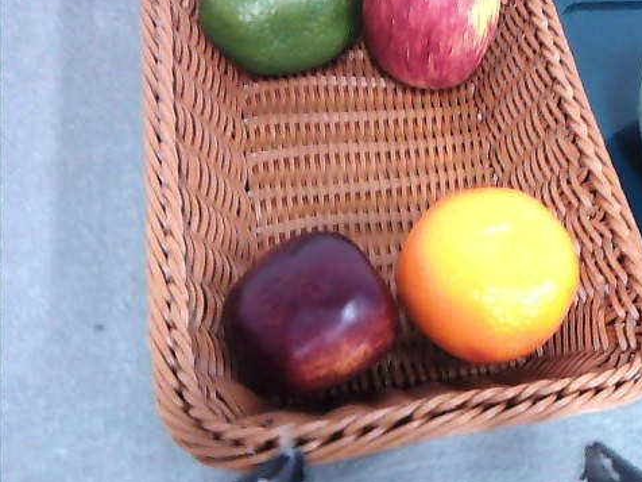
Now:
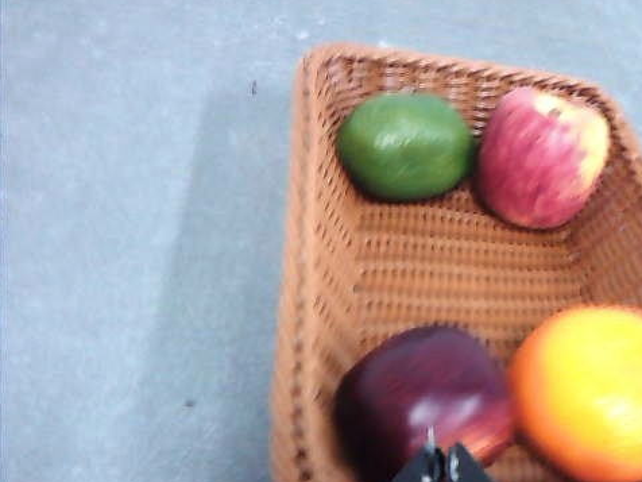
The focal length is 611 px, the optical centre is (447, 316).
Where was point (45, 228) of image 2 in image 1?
out of view
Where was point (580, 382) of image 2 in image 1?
[456, 275]
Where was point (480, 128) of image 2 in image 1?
out of view
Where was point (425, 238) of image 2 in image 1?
[319, 114]
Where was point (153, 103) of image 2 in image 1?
out of view
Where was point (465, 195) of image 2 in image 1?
[362, 54]
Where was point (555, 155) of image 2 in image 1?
[438, 8]
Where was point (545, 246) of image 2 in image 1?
[451, 106]
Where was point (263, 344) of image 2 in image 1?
hidden
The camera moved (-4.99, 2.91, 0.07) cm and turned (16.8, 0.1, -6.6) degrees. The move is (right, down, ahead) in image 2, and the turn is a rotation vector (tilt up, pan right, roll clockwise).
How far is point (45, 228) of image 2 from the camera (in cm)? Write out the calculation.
Same point in image 1: out of view, so can't triangulate
Estimated depth ≈ 31.2 cm
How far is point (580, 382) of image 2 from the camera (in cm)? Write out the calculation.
Same point in image 1: (456, 275)
Lens distortion: small
With the camera's turn undone = (456, 275) rotated by (-16.8, -0.1, 6.6) degrees = (449, 458)
Parallax in x = 449 - 580 = -131 px
Pixels from centre = 449 - 447 = 2 px
Depth = (focal length * move right - pixels from centre * move ahead) / parallax = (611 * (-4.99) - 2 * 0.07) / (-131) = (-3048.89 - 0.14) / (-131) = -3049.03 / (-131) = 23.3 cm
